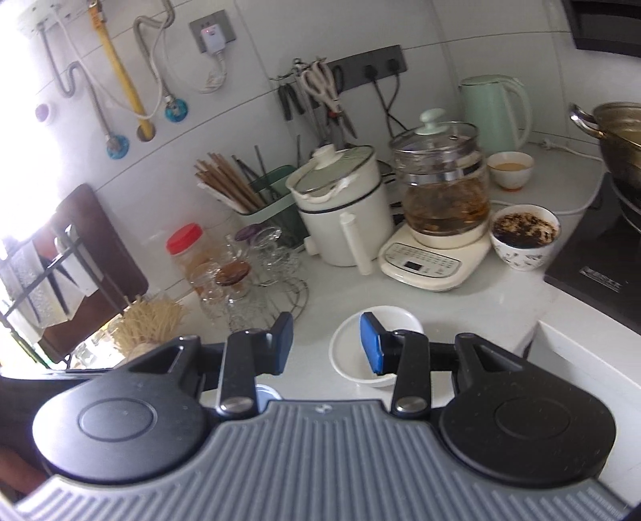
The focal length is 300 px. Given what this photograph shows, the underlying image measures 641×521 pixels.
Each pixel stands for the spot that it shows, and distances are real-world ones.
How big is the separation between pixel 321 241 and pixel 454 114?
713 millimetres

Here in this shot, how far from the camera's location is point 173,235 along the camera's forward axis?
24.16 inches

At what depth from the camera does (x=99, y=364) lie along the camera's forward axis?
0.550m

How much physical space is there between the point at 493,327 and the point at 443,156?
0.246m

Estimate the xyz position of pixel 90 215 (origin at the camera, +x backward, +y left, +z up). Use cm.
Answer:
(-50.2, 51.9, 7.3)

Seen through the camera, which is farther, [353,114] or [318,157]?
[353,114]

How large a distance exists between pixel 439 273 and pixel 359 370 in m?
0.184

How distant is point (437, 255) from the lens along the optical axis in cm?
45.3

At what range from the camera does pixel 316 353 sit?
0.427 meters

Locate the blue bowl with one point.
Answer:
(267, 391)

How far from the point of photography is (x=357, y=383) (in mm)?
361

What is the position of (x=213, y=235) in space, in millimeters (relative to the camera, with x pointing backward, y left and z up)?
(-607, 241, 27)

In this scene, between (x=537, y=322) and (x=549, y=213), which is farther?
(x=549, y=213)

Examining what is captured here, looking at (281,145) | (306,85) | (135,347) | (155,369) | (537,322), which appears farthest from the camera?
(281,145)

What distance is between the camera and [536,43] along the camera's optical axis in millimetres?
503

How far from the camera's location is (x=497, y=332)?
0.336 metres

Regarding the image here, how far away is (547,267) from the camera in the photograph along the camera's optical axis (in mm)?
375

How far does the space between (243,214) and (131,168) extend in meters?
0.292
